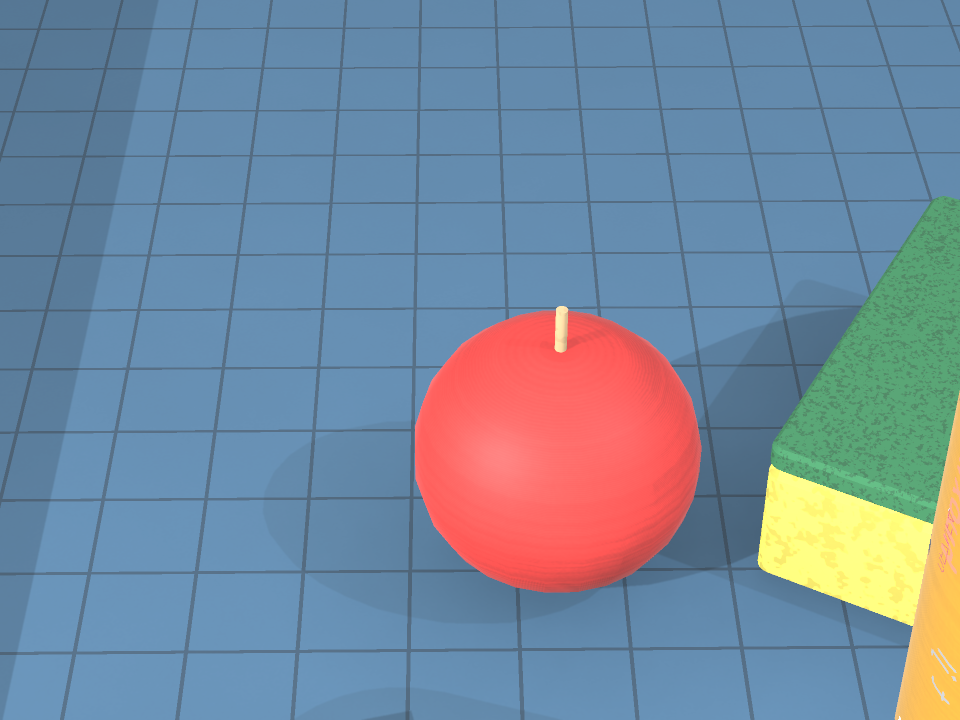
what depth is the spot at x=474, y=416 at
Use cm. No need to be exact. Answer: 42
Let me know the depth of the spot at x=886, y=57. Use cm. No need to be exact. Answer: 62
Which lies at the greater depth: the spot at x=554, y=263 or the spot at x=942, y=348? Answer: spot at x=554, y=263
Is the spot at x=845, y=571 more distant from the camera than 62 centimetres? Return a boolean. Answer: false
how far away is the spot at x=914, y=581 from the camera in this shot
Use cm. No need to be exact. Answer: 43
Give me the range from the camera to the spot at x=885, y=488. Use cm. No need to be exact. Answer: 42
